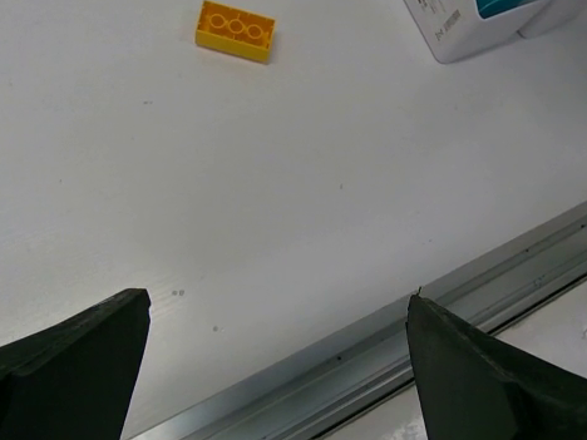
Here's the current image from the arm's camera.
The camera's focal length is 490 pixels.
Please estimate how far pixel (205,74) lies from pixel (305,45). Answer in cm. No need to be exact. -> 10 cm
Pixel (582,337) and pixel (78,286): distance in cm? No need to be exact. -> 43 cm
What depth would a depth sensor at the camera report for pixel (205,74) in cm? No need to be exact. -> 43 cm
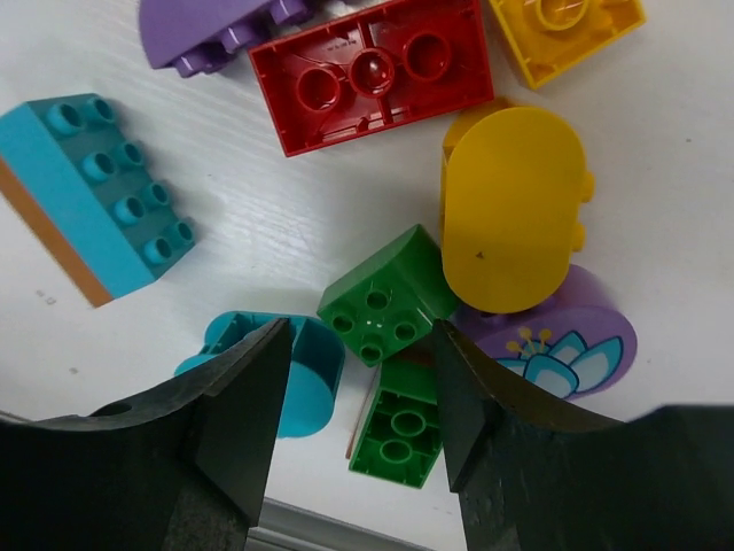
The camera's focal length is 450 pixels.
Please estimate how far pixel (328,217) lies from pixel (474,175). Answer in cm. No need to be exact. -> 6 cm
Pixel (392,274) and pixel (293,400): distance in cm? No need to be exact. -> 6 cm
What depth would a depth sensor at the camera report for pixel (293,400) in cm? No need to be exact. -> 17 cm
